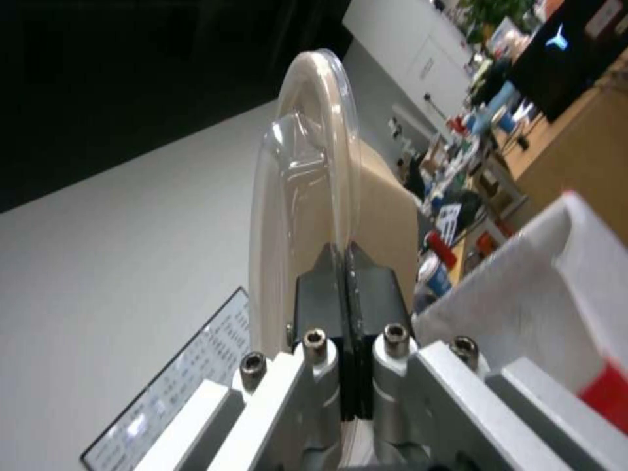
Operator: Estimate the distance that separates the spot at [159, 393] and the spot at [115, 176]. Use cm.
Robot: 168.2 cm.
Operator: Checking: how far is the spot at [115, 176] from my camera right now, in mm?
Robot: 3076 mm.
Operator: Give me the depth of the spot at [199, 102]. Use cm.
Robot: 378.2 cm.
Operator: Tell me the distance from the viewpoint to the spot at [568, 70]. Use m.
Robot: 1.378 m.
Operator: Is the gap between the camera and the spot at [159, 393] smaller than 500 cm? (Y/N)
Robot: Y.
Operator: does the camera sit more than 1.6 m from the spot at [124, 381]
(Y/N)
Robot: Y.
